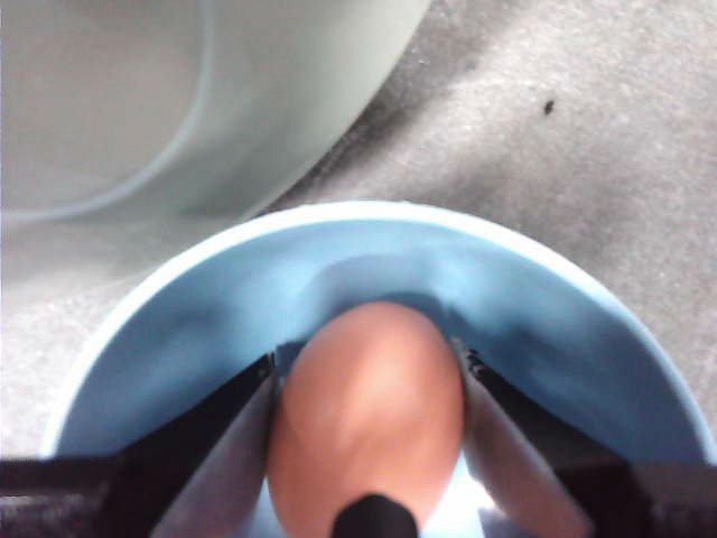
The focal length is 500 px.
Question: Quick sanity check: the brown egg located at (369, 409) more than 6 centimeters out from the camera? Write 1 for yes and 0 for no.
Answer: 1

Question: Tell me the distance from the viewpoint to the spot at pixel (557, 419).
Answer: 9.6 centimeters

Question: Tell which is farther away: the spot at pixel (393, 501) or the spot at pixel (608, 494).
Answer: The spot at pixel (393, 501)

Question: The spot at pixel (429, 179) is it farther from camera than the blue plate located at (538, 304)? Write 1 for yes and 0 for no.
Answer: 1

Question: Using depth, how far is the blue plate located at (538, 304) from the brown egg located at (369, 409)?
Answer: 3.9 centimeters

